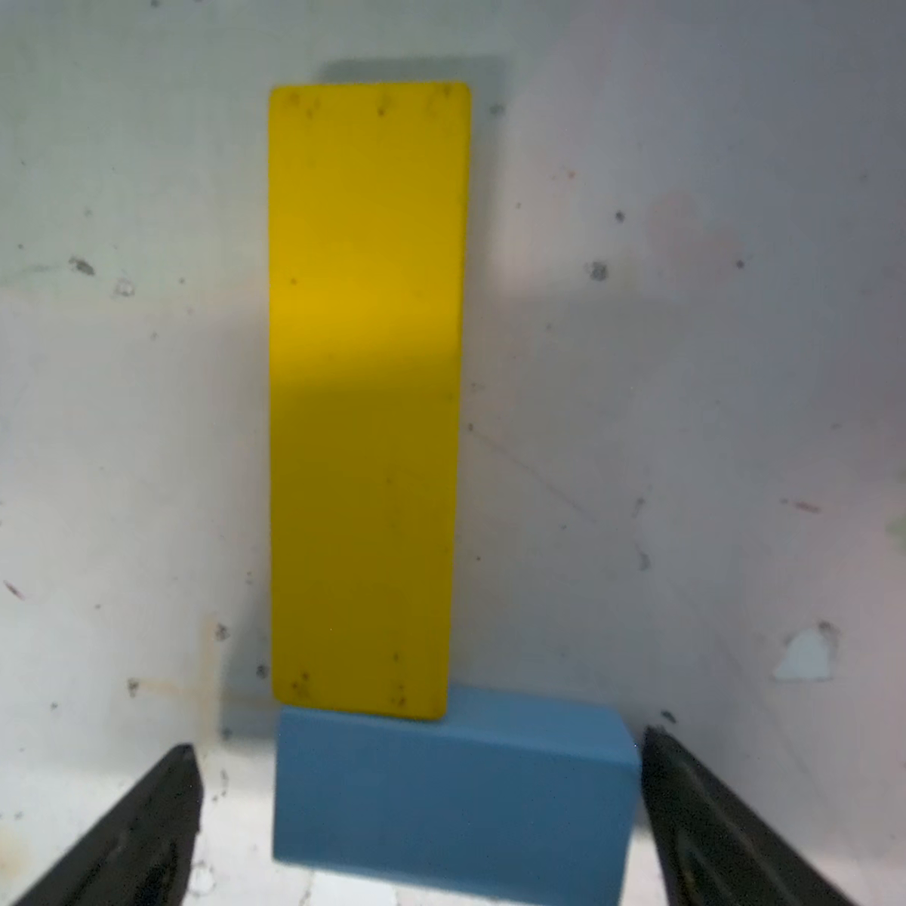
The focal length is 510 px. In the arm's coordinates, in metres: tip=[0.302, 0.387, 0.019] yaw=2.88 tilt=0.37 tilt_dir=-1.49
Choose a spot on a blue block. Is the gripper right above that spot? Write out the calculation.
Blue block: at (454, 793)
Spot straight below the gripper: (406, 755)
Offset right in the picture ≈ 0.010 m
Offset up in the picture ≈ 0.003 m
Picture right, in the arm's axes = (cos(yaw), sin(yaw)) = (cos(2.88), sin(2.88)) = (-0.966, 0.259)
Picture up, in the arm's axes = (-sin(yaw), cos(yaw)) = (-0.259, -0.966)
Move = offset right * picture right + offset up * picture up = 0.010 * (-0.966, 0.259) + 0.003 * (-0.259, -0.966) = (-0.010, 0.000) m
New position = tip + move = (0.302, 0.387) + (-0.010, 0.000) = (0.292, 0.387) m
Length of the move = sqrt((-0.010)^2 + 0.000^2) = 0.010 m
Lined up (within 0.02 m)? 0.010 < 0.02, so yes
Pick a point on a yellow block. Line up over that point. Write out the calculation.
Yellow block: at (368, 393)
Spot straight below the gripper: (406, 755)
Offset right in the picture ≈ -0.004 m
Offset up in the picture ≈ 0.062 m
Picture right, in the arm's axes = (cos(yaw), sin(yaw)) = (cos(2.88), sin(2.88)) = (-0.966, 0.259)
Picture up, in the arm's axes = (-sin(yaw), cos(yaw)) = (-0.259, -0.966)
Move = offset right * picture right + offset up * picture up = -0.004 * (-0.966, 0.259) + 0.062 * (-0.259, -0.966) = (-0.012, -0.061) m
New position = tip + move = (0.302, 0.387) + (-0.012, -0.061) = (0.290, 0.326) m
Length of the move = sqrt((-0.012)^2 + (-0.061)^2) = 0.062 m
Lined up before moving (within 0.02 m)? 0.062 >= 0.02, so no
